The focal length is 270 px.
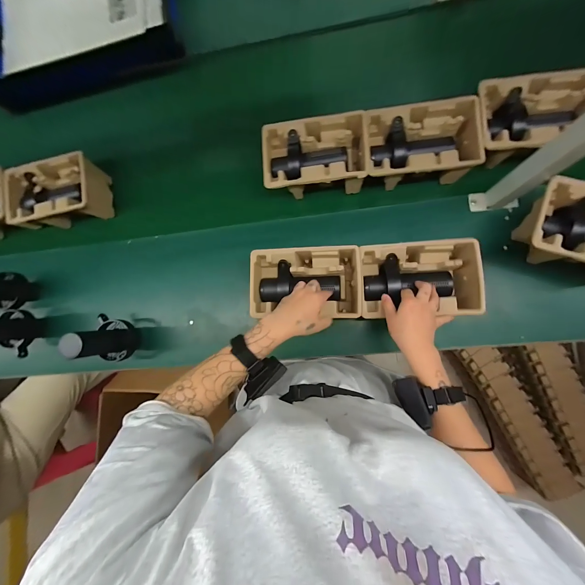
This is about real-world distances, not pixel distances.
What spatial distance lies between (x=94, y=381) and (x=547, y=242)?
1394 millimetres

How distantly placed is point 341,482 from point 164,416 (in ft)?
0.755

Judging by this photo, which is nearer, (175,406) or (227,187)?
(175,406)

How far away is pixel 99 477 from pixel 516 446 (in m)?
1.396

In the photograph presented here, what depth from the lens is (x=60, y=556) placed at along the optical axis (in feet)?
0.570

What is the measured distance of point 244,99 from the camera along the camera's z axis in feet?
2.597

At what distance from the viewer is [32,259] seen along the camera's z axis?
74.0cm

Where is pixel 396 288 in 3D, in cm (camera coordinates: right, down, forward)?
(19.9, -0.8, 51.9)

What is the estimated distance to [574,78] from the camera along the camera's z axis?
50.5 centimetres

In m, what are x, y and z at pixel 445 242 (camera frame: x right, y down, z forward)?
(0.293, -0.095, 0.517)

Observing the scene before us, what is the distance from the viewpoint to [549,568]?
174mm

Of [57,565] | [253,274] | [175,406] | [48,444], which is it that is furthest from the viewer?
[48,444]

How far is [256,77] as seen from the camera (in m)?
0.779

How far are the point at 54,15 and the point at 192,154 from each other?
0.582 m

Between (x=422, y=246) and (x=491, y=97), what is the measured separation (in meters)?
0.331

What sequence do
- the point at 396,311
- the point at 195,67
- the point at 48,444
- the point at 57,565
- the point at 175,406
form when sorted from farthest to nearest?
the point at 48,444 → the point at 195,67 → the point at 396,311 → the point at 175,406 → the point at 57,565

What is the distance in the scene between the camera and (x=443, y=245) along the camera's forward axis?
519 millimetres

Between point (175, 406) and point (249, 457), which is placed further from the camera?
point (175, 406)

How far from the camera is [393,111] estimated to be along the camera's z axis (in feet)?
1.833

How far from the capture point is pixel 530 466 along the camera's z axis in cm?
97.3

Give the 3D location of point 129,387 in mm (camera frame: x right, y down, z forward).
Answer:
(-695, 404, 1147)

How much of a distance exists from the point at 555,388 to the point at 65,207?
1.636 meters

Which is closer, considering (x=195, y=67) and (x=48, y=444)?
(x=195, y=67)
